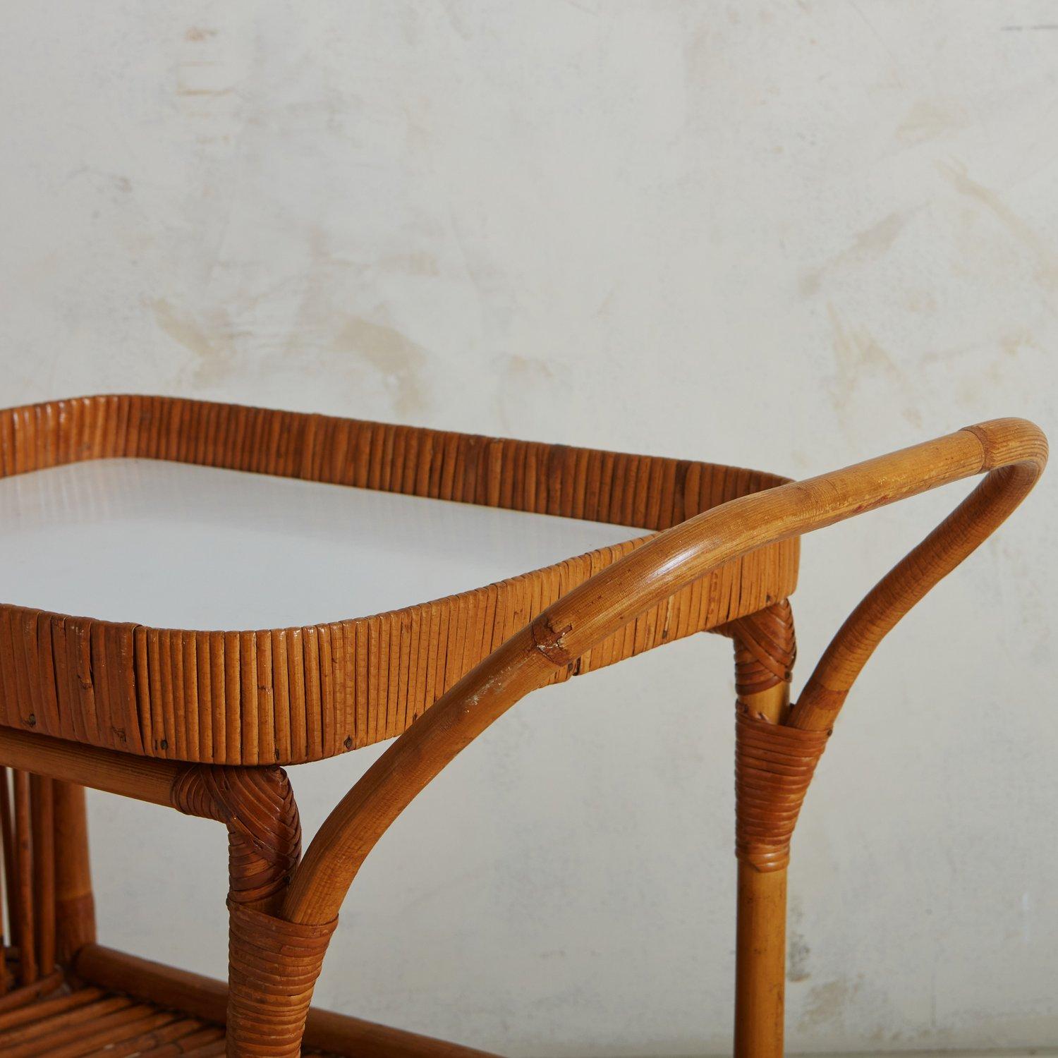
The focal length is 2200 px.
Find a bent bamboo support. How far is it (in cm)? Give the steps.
Position in the image: (664, 578)
Opposite edges: (289, 890), (1045, 440)
Size in pixels = √((1045 - 289)² + (890 - 440)²) = 880 px
Physical size ≈ 39.2 cm
Distance from the camera = focal length × physical size / size in pixels = 2200 × 39.2 / 880 = 98.0 cm
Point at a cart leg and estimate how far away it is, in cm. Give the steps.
Position in the image: (72, 872)
Opposite edges: (70, 783), (72, 958)
Size in pixels = √((72 - 70)² + (958 - 783)²) = 175 px
Physical size ≈ 12.6 cm
Distance from the camera = focal length × physical size / size in pixels = 2200 × 12.6 / 175 = 158.4 cm
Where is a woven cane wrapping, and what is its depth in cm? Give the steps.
Position in the image: (770, 785)
Opposite edges: (762, 870), (776, 724)
Size in pixels = √((776 - 762)² + (870 - 724)²) = 147 px
Physical size ≈ 8.7 cm
Distance from the camera = focal length × physical size / size in pixels = 2200 × 8.7 / 147 = 130.2 cm
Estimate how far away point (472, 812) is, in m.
2.052
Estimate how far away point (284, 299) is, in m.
1.941
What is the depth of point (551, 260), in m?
1.903
